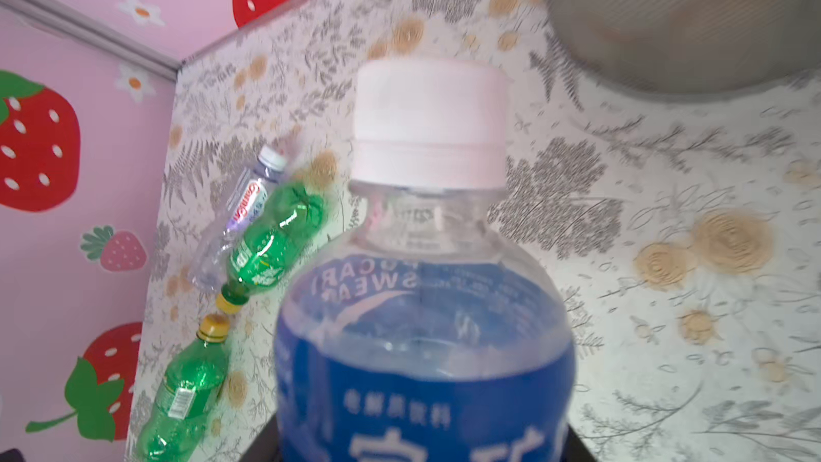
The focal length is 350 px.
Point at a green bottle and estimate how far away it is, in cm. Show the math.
Location: (175, 428)
Edge pixels: (161, 384), (212, 405)
Size in the image = sqrt((212 - 161)**2 + (405 - 384)**2) = 55 px
True size ~ 6.0 cm
Distance from the camera = focal length * true size / size in the image = 350 * 6.0 / 55 = 38.2 cm
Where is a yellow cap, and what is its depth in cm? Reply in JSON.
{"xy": [213, 330], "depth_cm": 40.1}
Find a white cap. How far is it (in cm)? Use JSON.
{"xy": [428, 127], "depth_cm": 6.5}
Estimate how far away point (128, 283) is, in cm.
58.4
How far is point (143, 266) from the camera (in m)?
0.60
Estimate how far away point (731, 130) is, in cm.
22.8
